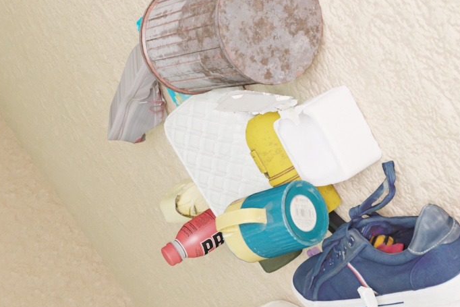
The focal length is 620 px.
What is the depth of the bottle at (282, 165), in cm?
78.9
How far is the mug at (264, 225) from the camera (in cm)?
73.0
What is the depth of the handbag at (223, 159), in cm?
88.0
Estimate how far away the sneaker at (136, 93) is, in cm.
110.5
